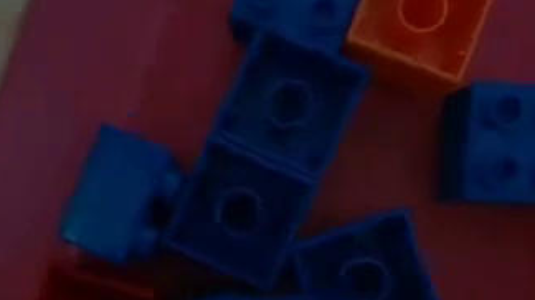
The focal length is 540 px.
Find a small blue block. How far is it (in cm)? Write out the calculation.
Pixel: (512, 124)
Opposite edges: (511, 203), (516, 85)
Span in the image = sqrt((516 - 511)^2 + (203 - 85)^2) = 118 px
True span ≈ 3.2 cm
Distance = focal length * true span / span in the image = 540 * 3.2 / 118 = 14.6 cm
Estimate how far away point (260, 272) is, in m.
0.142
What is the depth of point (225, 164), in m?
0.146
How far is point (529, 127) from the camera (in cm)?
14.4
